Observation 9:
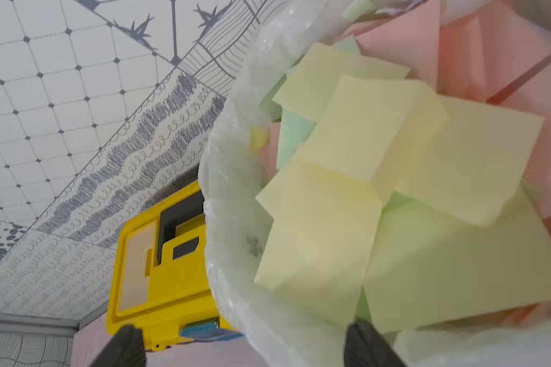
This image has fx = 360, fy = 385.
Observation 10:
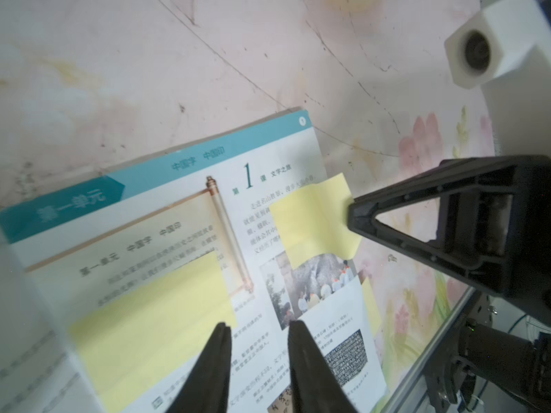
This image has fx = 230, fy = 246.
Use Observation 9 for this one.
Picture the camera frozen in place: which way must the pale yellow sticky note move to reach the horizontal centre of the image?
left
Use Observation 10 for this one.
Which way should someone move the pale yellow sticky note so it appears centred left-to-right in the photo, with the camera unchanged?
right
